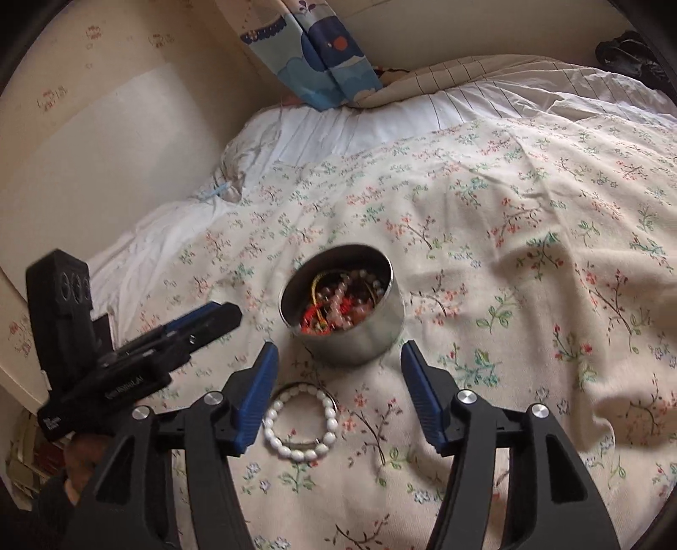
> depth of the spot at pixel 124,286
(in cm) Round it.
About 36cm.
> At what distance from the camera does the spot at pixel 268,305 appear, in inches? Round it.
11in or so.
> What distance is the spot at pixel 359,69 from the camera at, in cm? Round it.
Estimated at 66cm.
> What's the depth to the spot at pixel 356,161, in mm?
It's 489mm away.
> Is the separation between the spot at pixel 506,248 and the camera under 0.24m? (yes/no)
Yes.
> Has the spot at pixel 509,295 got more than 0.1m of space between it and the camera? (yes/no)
Yes.
